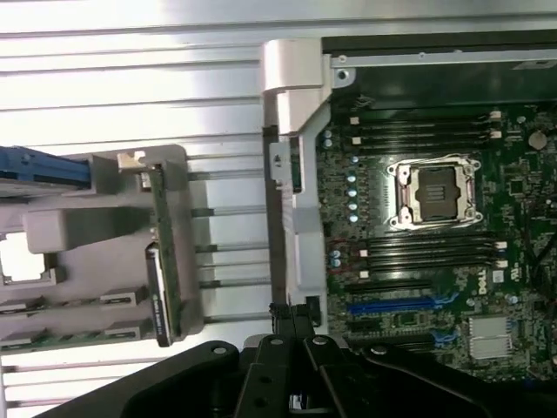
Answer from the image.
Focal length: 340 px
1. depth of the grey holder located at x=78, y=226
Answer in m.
Looks like 0.249m.
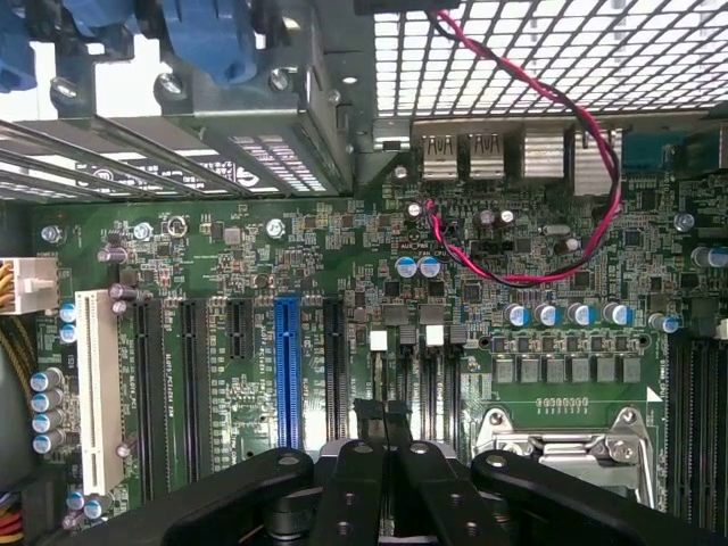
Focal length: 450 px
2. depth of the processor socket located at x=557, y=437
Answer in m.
Looks like 0.187m.
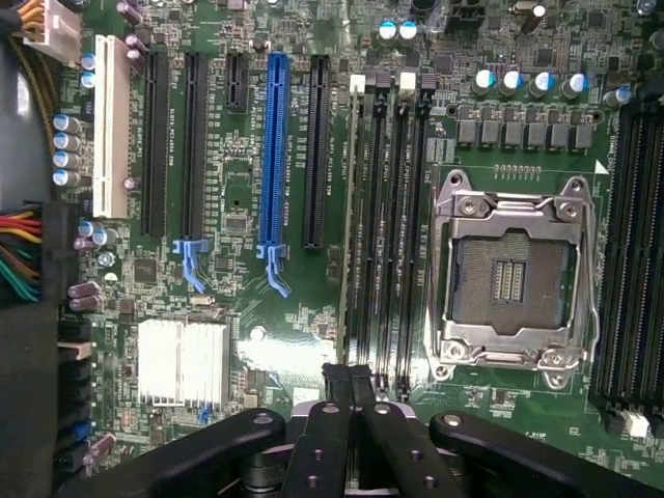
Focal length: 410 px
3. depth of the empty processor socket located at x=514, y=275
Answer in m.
Looks like 0.195m.
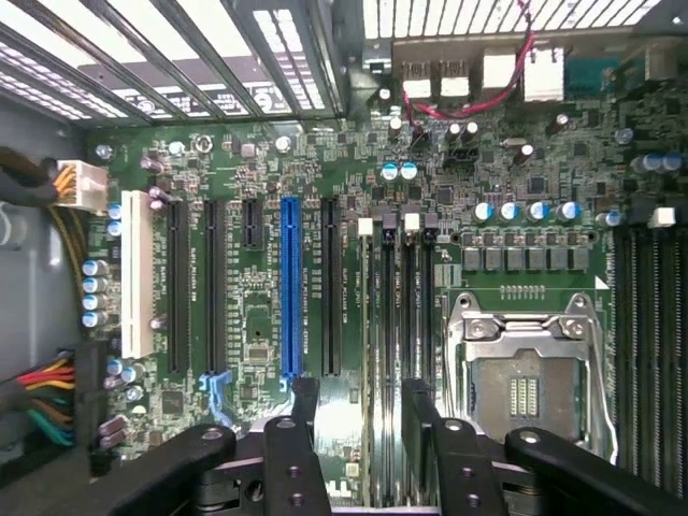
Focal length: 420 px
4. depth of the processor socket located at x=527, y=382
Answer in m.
Looks like 0.209m.
